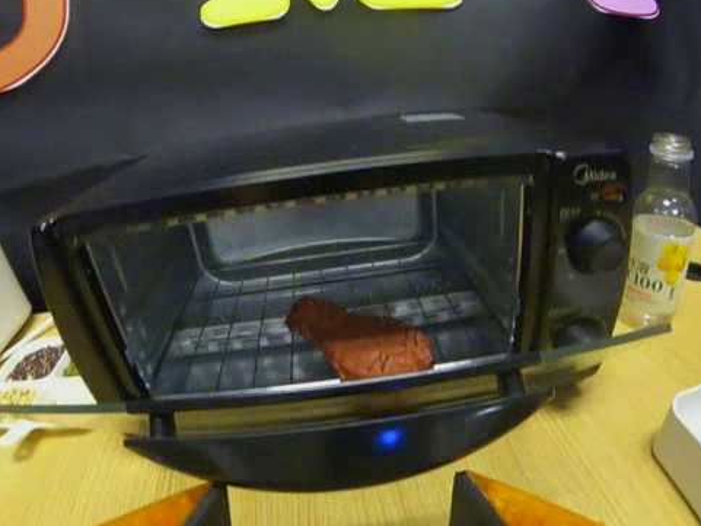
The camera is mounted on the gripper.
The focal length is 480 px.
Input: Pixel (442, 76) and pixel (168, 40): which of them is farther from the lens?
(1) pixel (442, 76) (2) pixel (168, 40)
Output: 1
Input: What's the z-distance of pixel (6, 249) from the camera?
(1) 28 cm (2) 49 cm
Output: 2
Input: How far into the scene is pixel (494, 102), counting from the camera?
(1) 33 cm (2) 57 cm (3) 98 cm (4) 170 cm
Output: 2
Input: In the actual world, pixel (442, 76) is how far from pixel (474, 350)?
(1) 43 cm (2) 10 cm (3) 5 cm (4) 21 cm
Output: 1
